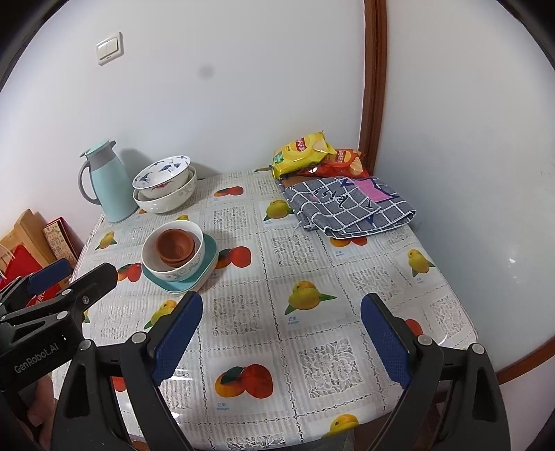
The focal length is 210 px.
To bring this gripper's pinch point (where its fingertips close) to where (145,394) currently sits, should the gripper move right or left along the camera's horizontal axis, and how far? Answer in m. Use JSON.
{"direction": "left", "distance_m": 0.044}

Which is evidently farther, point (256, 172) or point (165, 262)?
point (256, 172)

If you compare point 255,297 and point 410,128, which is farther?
point 410,128

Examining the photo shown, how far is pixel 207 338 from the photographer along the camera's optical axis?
11.46 inches

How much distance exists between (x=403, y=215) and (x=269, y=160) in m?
0.457

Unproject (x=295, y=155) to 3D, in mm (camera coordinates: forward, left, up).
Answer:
(554, -35, 219)

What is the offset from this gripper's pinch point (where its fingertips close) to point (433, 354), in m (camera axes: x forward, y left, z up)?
(-0.071, -0.058, -0.010)

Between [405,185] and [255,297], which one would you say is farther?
[405,185]

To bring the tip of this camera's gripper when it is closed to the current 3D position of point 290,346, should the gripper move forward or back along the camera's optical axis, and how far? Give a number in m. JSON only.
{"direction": "forward", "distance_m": 0.155}

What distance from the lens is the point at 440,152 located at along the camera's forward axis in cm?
40.1

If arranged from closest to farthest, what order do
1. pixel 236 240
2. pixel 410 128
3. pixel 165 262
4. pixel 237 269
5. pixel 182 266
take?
pixel 182 266 < pixel 165 262 < pixel 237 269 < pixel 236 240 < pixel 410 128

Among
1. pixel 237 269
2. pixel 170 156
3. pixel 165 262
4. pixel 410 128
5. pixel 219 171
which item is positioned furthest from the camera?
pixel 219 171

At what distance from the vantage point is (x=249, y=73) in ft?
1.558

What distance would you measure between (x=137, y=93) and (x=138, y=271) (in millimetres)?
504

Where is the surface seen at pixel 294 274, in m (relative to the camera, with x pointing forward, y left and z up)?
(0.379, -0.022, -0.068)

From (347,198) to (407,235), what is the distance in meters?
0.166

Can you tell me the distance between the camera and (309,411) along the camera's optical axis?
214 mm

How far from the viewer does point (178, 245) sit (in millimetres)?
365

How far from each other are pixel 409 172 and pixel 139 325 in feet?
2.535

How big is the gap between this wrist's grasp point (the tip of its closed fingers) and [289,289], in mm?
235

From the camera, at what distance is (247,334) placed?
29.7cm

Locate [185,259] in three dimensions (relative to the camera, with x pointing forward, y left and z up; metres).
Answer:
(0.341, 0.167, -0.040)

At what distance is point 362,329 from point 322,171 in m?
0.431

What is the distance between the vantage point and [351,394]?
0.225m

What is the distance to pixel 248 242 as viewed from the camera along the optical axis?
0.437 meters

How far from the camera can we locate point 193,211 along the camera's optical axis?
0.511m

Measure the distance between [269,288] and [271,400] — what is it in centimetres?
18.8
